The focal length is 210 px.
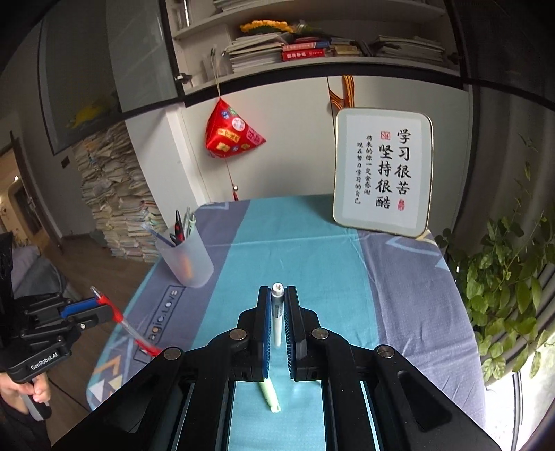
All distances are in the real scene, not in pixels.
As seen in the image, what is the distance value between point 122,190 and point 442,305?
1.39m

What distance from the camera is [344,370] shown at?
0.181 feet

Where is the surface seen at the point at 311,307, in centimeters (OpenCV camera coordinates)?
(5.0, 9.8, 28.5)

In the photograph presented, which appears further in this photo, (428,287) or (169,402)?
(428,287)

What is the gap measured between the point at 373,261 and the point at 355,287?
2.53 inches

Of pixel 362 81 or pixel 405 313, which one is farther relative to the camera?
pixel 362 81

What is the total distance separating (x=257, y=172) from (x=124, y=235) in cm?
111.7

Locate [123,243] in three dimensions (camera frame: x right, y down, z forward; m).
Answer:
(-1.121, 0.048, 1.285)

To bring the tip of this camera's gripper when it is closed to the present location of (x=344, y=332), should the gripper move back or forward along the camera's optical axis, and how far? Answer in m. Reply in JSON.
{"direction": "forward", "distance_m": 0.115}

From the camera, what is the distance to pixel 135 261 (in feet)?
4.39

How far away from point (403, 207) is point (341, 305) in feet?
0.71

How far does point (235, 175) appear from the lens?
0.77 m

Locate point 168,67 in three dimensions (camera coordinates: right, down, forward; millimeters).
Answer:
(-383, -603, 510)

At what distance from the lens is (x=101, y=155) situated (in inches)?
32.84

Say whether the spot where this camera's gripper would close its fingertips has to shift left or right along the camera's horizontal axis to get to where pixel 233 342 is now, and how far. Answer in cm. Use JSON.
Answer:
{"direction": "left", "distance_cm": 1.7}

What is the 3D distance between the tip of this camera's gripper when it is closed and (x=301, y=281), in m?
0.20

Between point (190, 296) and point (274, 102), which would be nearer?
point (190, 296)

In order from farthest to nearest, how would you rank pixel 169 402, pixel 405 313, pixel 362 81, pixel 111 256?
1. pixel 111 256
2. pixel 362 81
3. pixel 405 313
4. pixel 169 402

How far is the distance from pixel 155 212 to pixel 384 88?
46.01 inches

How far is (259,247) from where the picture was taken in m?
0.41

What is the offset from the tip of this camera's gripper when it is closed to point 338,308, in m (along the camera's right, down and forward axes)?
(0.085, 0.062, 0.145)

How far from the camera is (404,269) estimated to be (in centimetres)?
29.9

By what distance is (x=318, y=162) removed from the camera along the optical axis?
0.68 m

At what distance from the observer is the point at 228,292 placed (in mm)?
335

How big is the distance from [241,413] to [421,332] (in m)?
0.24

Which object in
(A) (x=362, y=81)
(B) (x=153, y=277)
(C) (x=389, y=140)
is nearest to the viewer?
(C) (x=389, y=140)

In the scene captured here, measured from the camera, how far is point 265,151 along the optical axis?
68.8 cm
